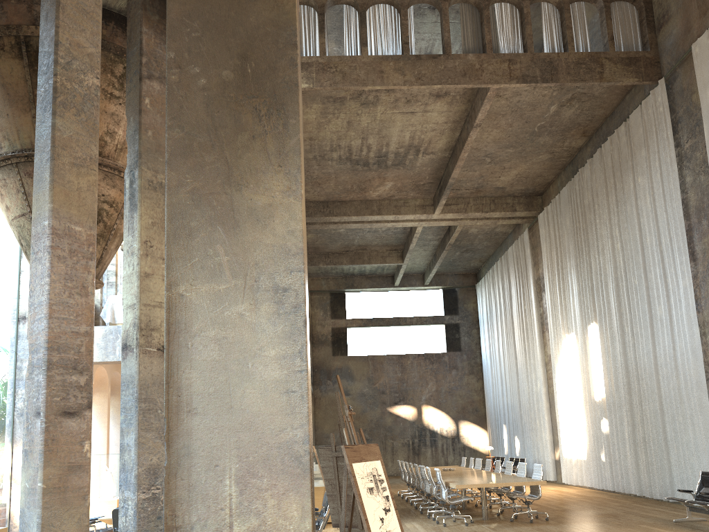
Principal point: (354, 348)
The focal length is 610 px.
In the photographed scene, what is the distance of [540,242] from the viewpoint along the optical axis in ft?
66.9

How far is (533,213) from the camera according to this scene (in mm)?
20177

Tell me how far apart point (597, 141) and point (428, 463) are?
1636 cm

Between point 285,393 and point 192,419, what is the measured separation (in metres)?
0.72

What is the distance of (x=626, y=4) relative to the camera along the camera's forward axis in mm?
13436

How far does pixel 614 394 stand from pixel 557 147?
6.93m

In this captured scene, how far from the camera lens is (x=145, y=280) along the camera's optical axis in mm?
5901

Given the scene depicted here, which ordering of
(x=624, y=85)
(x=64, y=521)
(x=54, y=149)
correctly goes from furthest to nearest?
(x=624, y=85)
(x=54, y=149)
(x=64, y=521)

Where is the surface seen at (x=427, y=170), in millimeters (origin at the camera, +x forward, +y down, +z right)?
(17817, -5217, 2139)

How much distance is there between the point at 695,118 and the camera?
38.5 feet

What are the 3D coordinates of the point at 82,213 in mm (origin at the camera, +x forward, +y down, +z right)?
(4168, -926, -1866)

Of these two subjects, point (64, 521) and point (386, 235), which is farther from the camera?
point (386, 235)

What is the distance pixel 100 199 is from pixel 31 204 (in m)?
0.75

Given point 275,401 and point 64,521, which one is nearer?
point 64,521

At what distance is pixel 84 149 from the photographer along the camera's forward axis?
4241mm

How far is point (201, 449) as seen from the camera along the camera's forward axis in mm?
4556

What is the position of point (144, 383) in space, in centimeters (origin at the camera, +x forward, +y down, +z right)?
(574, 33, -198)

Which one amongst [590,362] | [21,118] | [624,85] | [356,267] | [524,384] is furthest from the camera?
[356,267]

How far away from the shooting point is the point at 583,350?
16.7 meters

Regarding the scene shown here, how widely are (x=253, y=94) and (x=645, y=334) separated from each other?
11.3m

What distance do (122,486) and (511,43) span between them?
12.2m

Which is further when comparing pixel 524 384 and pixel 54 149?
pixel 524 384

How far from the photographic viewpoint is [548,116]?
1512 centimetres
